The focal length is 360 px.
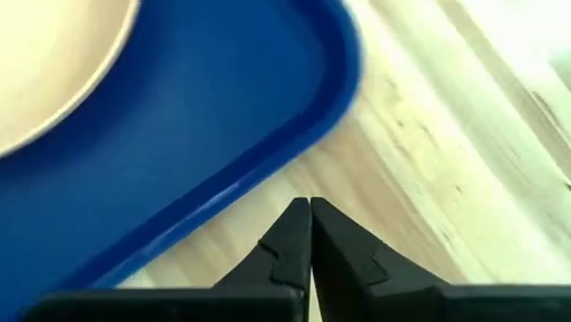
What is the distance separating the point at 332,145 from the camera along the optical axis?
0.24 metres

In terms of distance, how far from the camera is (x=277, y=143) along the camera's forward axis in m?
0.23

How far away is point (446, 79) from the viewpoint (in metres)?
0.25

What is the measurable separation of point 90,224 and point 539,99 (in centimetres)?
31.5

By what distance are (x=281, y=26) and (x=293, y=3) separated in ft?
0.06

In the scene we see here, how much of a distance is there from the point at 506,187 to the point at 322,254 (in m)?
0.21

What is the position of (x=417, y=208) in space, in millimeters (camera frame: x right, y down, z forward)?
(87, 31, 239)

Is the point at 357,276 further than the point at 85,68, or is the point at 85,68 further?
the point at 85,68

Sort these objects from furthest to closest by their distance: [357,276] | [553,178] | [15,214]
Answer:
[553,178] > [15,214] > [357,276]

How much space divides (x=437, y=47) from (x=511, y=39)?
58 millimetres

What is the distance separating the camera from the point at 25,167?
0.22m

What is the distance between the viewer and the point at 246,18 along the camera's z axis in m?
0.25

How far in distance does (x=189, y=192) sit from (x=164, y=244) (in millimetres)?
35

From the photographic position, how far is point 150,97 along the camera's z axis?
23.3 cm

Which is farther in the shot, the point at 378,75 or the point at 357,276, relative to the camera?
the point at 378,75

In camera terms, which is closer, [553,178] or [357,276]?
[357,276]

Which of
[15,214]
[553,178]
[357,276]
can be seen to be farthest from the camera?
[553,178]

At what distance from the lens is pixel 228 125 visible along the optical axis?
0.770ft

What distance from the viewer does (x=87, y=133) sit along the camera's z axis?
8.89 inches

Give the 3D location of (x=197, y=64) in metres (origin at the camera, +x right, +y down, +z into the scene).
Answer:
(-0.059, -0.065, 0.238)

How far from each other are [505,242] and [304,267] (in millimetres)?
230

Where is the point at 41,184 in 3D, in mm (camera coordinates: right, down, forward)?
(-151, 14, 219)

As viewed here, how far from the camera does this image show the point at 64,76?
224 mm
